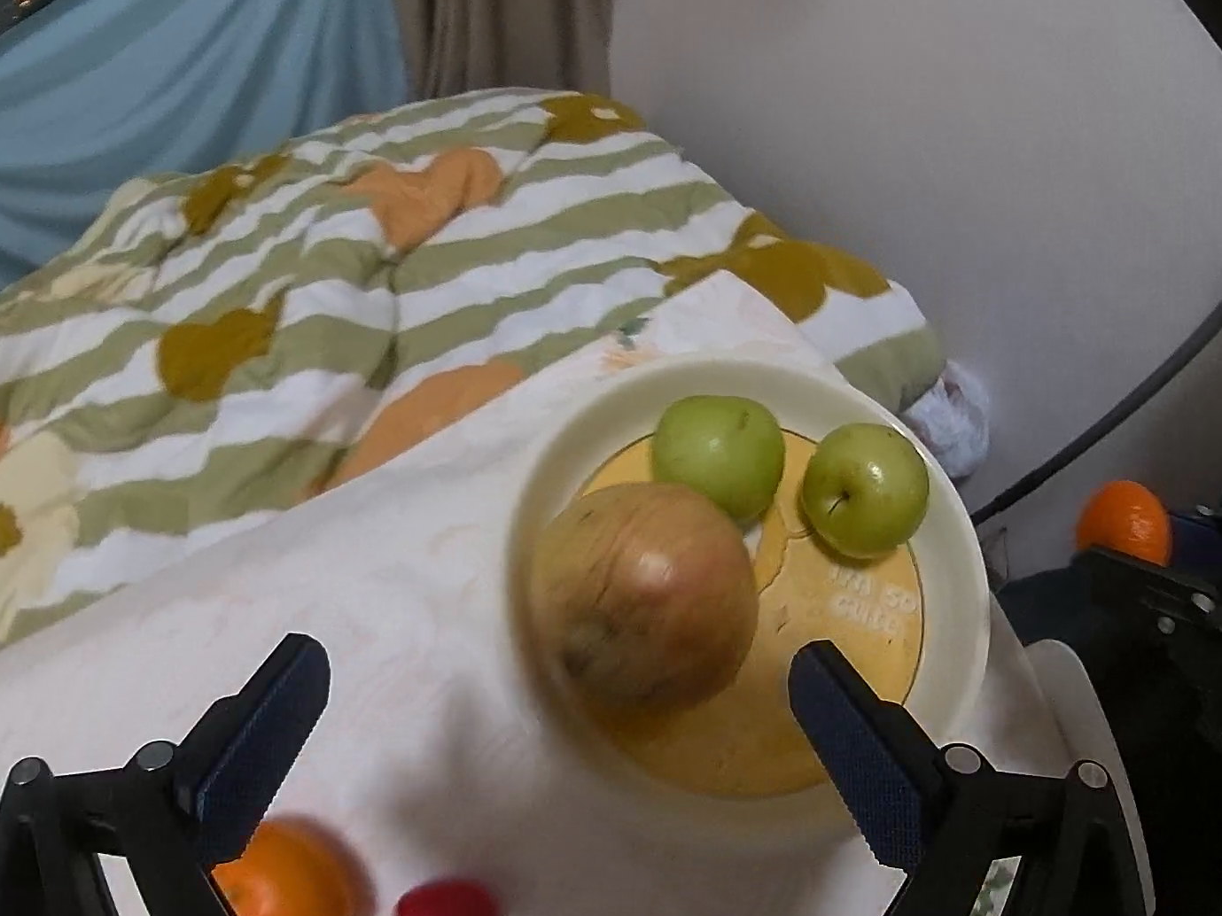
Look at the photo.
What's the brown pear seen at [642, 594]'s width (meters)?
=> Probably around 0.069 meters.
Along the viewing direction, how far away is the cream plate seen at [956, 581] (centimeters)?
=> About 18.3 centimeters from the camera.
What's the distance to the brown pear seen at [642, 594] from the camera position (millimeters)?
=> That's 139 millimeters.
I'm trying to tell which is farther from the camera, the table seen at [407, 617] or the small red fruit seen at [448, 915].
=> That would be the table.
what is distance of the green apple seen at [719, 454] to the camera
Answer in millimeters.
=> 185 millimeters.
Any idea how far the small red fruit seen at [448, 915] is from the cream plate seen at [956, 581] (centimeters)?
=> Close to 22.9 centimeters.
